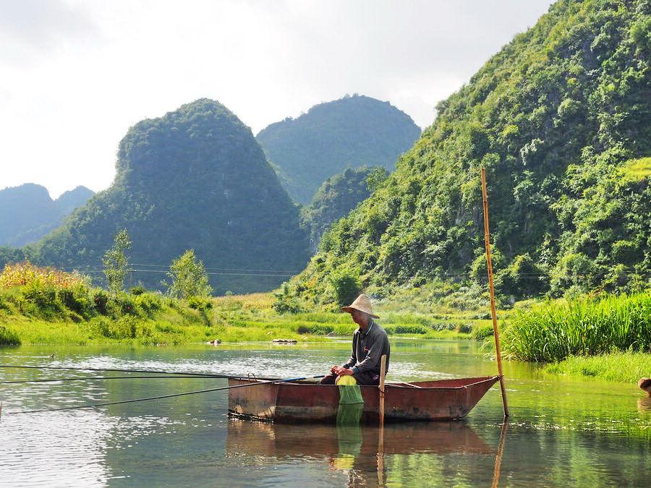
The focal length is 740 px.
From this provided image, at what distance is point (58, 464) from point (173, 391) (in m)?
7.81

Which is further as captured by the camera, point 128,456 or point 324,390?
point 324,390

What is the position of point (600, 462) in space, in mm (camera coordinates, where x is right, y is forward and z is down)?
(3496, 9461, 2774)

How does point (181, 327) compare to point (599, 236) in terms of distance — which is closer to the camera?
point (181, 327)

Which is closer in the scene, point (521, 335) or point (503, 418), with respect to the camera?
point (503, 418)

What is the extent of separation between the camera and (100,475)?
27.7 feet

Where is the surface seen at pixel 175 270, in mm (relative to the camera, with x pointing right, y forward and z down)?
(-12461, 61844, 2162)

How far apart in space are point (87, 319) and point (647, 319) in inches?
985

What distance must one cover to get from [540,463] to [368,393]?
3.21 meters

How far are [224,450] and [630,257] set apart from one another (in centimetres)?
6429

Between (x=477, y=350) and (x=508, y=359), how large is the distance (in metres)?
10.9

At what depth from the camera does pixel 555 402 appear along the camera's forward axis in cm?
1544

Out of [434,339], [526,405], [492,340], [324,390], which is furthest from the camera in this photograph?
[434,339]

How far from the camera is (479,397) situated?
13.0m

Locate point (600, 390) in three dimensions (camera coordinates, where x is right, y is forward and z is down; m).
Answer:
(6.42, 17.38, 3.41)

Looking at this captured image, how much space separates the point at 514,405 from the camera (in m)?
15.1

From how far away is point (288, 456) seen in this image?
955 cm

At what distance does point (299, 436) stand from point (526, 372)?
484 inches

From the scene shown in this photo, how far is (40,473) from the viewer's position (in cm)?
846

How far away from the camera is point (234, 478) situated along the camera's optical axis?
27.1 feet

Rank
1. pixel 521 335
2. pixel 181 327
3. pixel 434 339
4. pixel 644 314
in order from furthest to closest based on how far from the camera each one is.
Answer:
1. pixel 434 339
2. pixel 181 327
3. pixel 521 335
4. pixel 644 314

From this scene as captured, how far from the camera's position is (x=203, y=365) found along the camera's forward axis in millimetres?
23516

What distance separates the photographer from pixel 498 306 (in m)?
71.9
